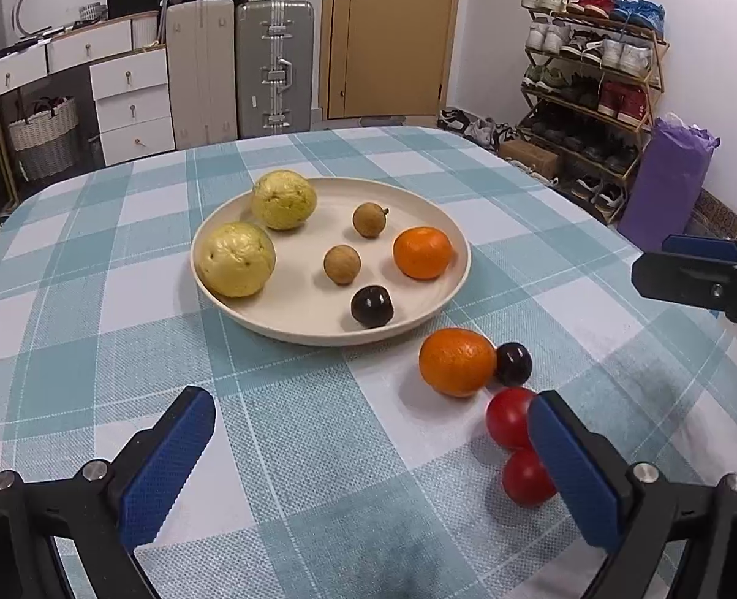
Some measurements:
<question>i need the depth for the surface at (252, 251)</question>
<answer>24.8 centimetres</answer>
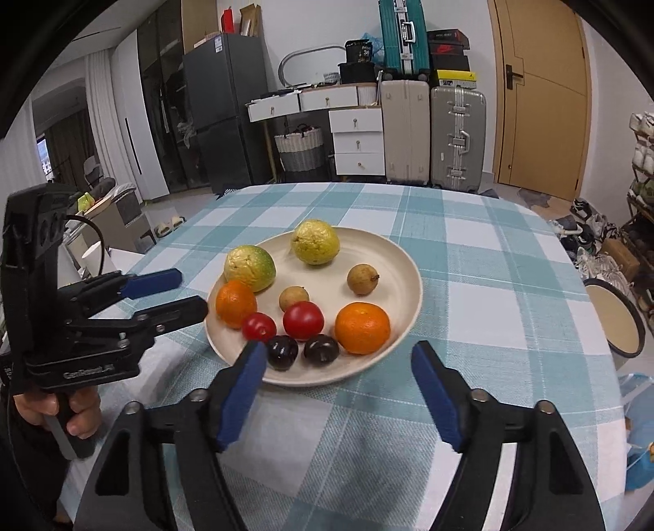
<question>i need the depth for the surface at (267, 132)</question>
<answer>184.5 centimetres</answer>
